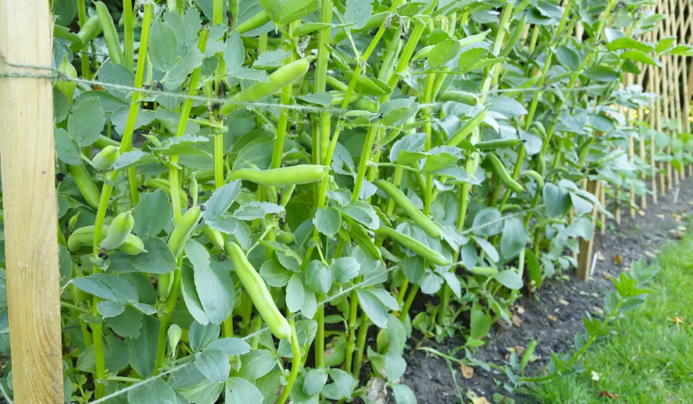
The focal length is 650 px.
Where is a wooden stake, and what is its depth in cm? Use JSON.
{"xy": [590, 242], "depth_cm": 224.8}
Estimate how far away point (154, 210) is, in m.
0.899
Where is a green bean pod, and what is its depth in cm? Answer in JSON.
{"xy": [282, 175], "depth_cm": 92.2}
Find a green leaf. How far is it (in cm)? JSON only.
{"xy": [107, 287], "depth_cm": 85.6}
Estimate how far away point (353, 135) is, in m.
1.279
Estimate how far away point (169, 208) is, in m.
0.897
